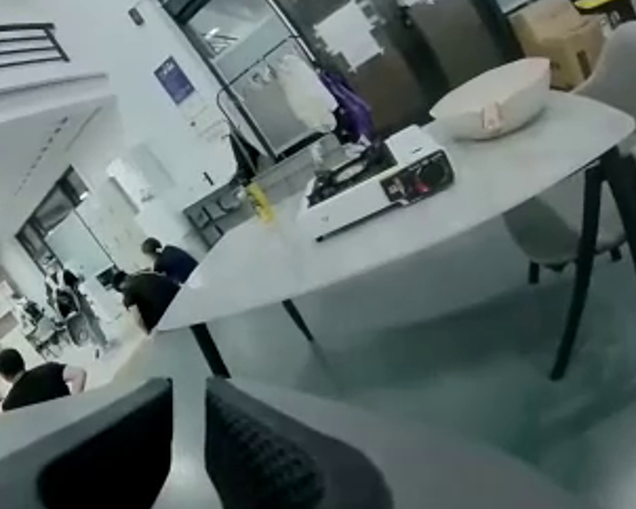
[request] camera distance: the point at (133, 7) less than the point at (380, 289)? (yes/no)
[reply] No
[request] Can you see whether the point at (327, 369) or the point at (133, 129) is farther from the camera?
[reply] point at (133, 129)
[request] The point at (293, 274) — depth, in meters? Digits only.
[reply] 0.67
[request] The point at (409, 57) — depth, in meters? Digits only.
[reply] 2.75
[request] Taking depth into account, what's the distance between the point at (392, 95) and the point at (293, 274), in meters? Digits only.
[reply] 2.85
[request] Find the depth of the point at (392, 95). Measure in meters. Digits only.
[reply] 2.95
[request] how far apart the point at (327, 369) and the point at (133, 129)
Measure in meters. Digits only.
[reply] 3.29
[request] Based on this photo, what's the distance between the point at (380, 289) and the point at (409, 57), in meters? Digits only.
[reply] 2.23
